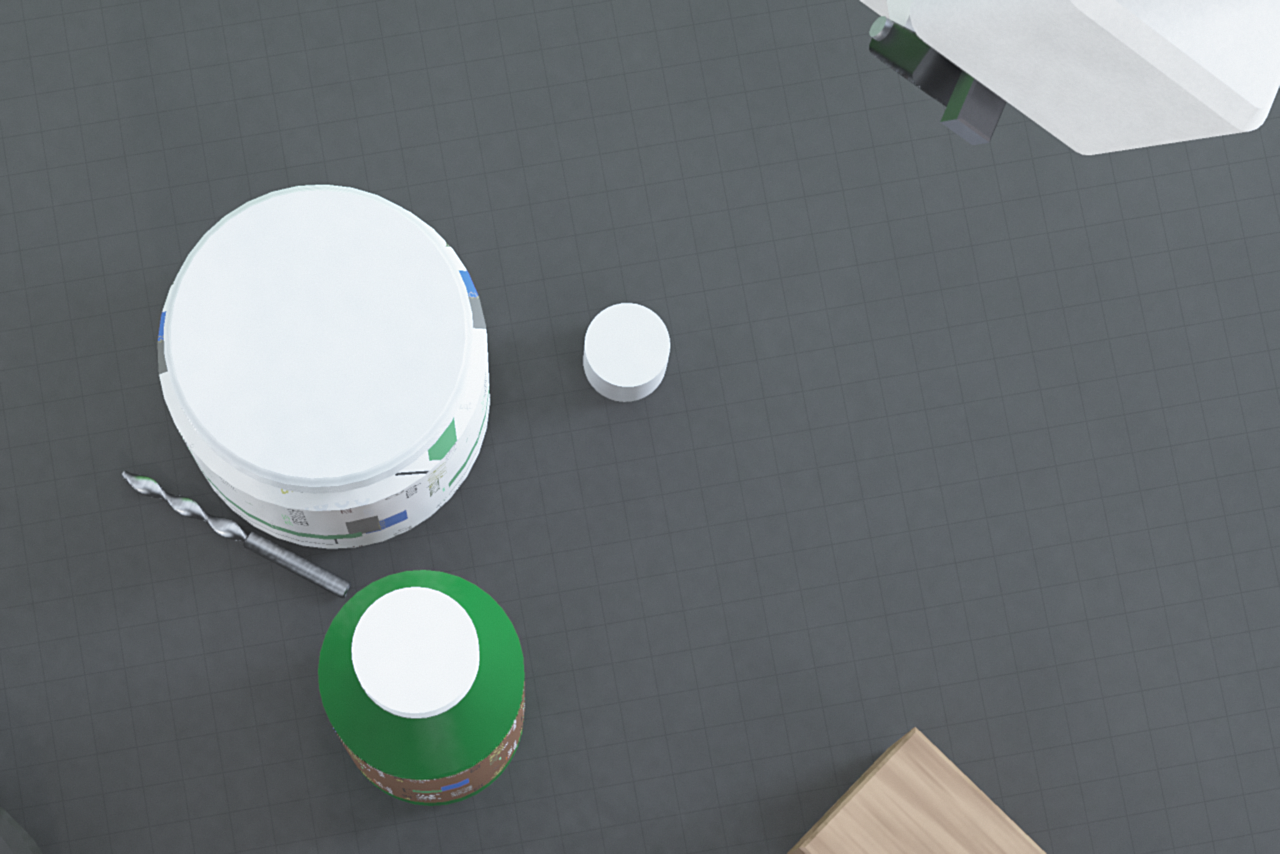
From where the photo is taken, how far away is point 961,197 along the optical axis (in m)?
1.007

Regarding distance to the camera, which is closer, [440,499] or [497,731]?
[497,731]

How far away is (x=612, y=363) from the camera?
3.186 ft

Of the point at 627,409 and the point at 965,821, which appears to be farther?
the point at 627,409

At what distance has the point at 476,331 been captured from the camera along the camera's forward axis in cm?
91.5

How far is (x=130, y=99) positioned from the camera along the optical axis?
1.004 meters

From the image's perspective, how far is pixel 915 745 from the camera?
91.0cm

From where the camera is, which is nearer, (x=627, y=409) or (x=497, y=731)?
(x=497, y=731)

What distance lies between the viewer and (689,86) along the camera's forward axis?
1011mm

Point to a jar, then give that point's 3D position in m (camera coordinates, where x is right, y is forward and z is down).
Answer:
(326, 365), at (-0.082, 0.894, -0.016)

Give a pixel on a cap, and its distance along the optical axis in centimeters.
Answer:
(626, 352), 97.2 centimeters

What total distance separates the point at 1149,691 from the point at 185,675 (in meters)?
0.276

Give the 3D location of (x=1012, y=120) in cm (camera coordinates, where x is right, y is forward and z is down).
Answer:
(11.0, 101.2, -9.1)

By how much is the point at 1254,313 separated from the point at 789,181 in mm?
142

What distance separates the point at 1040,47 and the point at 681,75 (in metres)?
0.436

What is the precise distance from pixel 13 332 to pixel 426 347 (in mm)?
157

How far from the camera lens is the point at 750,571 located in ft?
3.234

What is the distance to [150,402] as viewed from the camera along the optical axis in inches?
38.92

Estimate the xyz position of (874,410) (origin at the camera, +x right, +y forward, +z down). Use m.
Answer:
(0.068, 0.995, -0.005)
